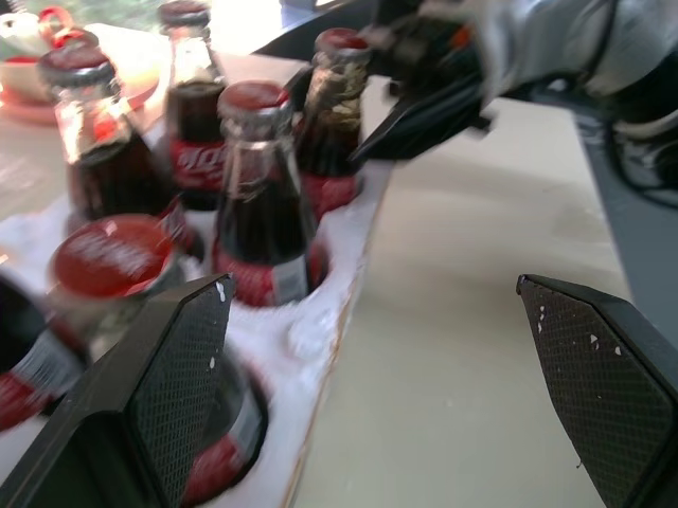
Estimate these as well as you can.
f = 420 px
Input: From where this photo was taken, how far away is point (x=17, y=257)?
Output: 20 centimeters.
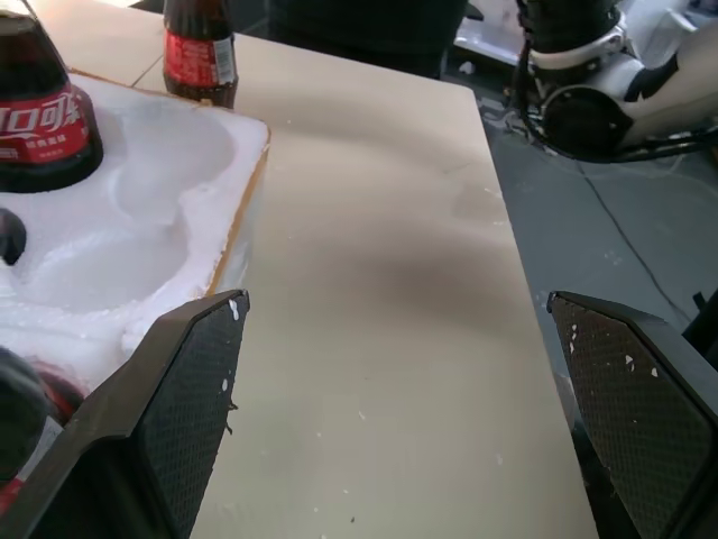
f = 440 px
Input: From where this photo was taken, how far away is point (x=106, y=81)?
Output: 25 centimeters.
